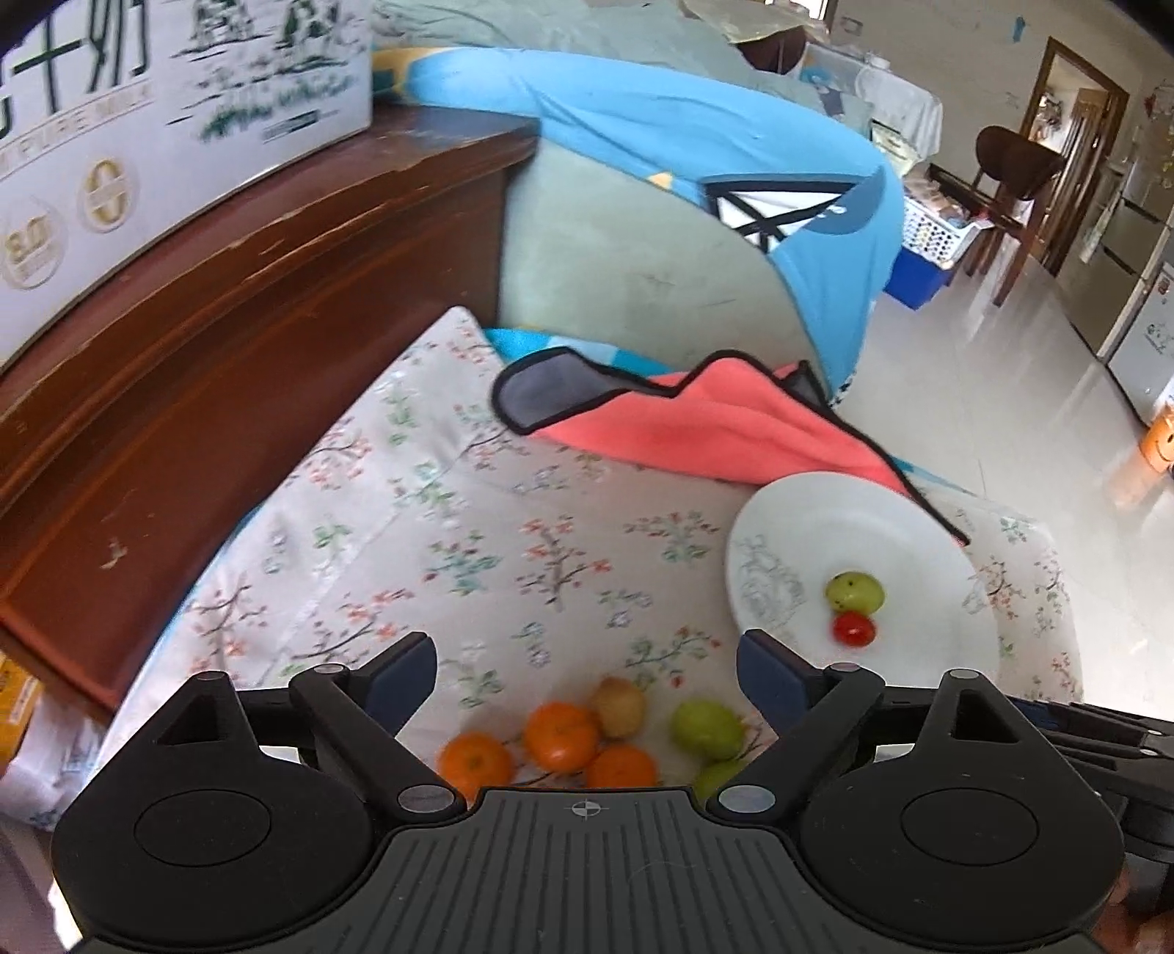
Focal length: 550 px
Which is farther out, the red cherry tomato located at (853, 630) or the white plate located at (808, 528)?
the white plate
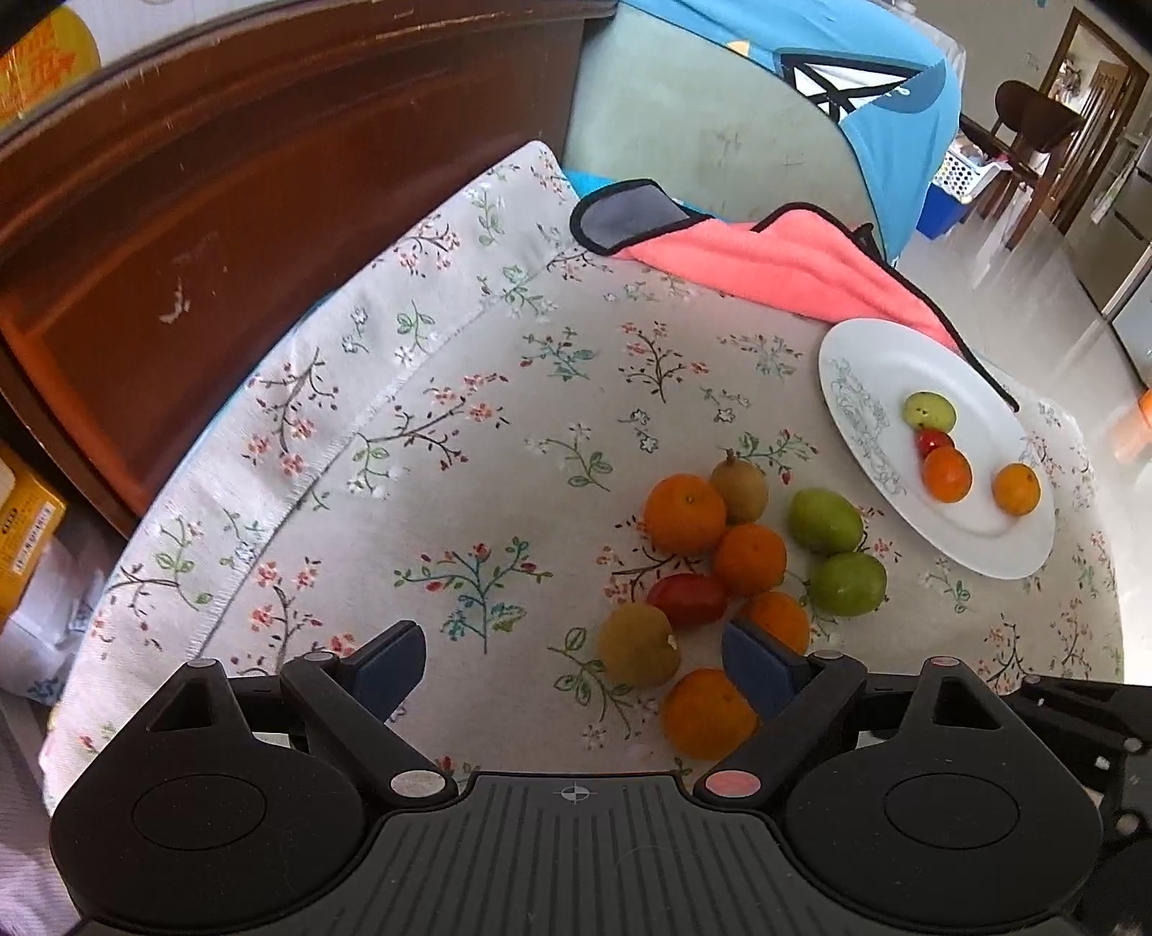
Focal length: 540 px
Which is farther out, the red cherry tomato located at (693, 599) or the pink towel located at (801, 264)?
the pink towel
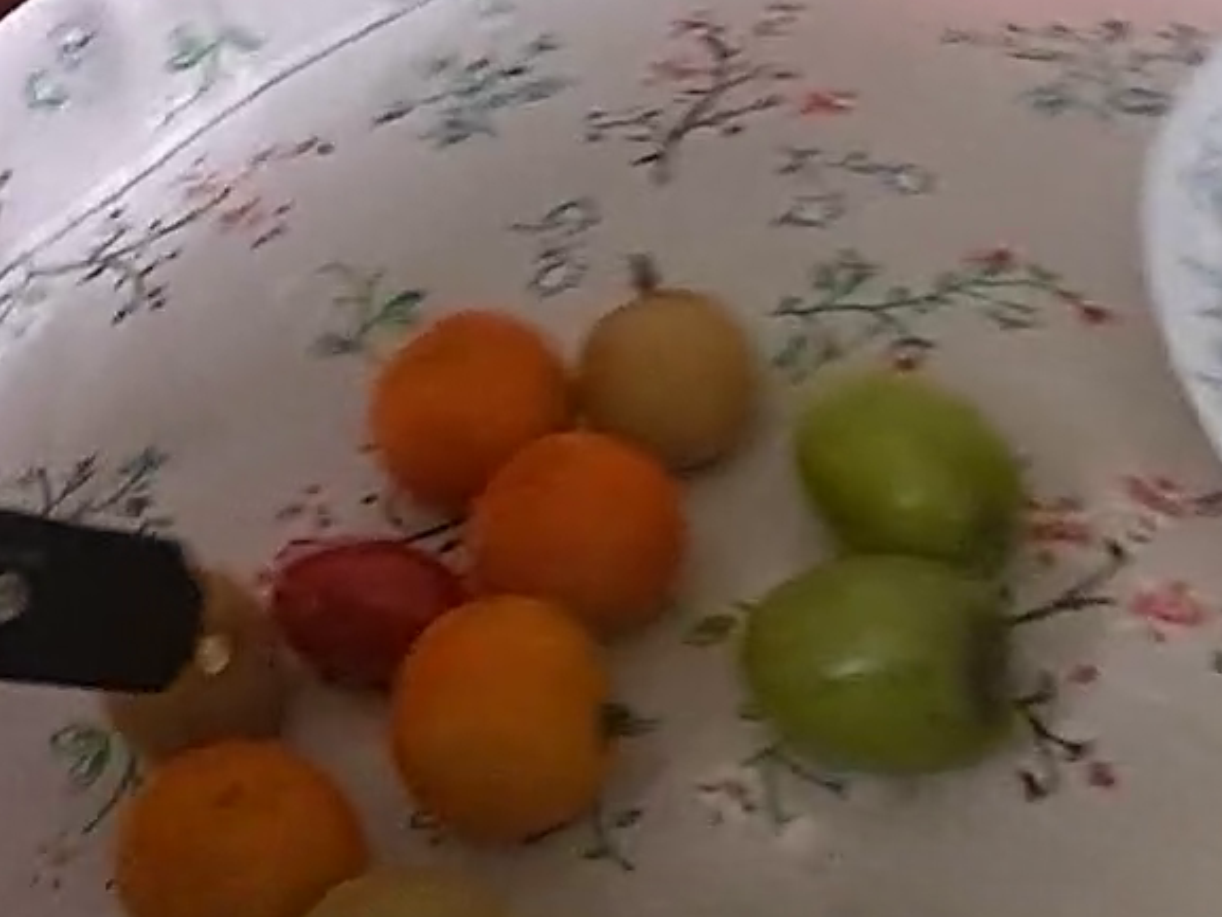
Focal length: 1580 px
Which is farther out, the green fruit located at (871, 657) or the red tomato located at (352, 600)?
the red tomato
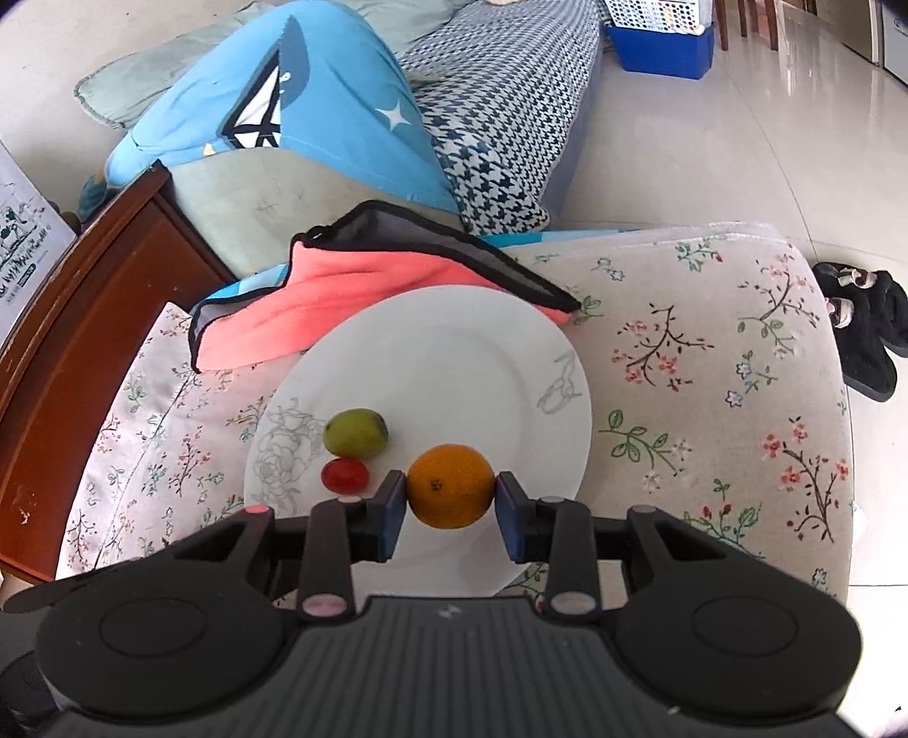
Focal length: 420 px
Which is farther out, the orange located at (452, 480) or the red tomato located at (341, 475)?
the red tomato
